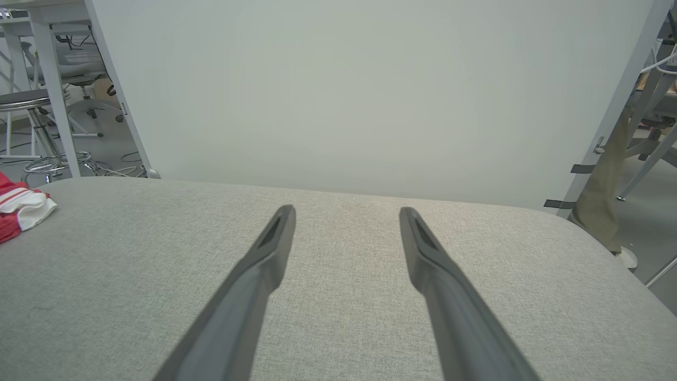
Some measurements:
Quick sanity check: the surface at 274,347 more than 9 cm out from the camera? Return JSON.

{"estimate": true}

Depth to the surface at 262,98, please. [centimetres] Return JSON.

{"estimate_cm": 63.2}

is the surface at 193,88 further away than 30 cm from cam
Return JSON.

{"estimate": true}

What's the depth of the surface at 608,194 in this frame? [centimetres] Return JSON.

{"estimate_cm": 70.8}

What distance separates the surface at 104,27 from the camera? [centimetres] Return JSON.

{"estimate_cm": 62.9}

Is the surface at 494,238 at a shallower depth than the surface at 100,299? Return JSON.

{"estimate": false}

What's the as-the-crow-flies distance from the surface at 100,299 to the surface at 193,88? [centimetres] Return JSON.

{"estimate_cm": 56.2}

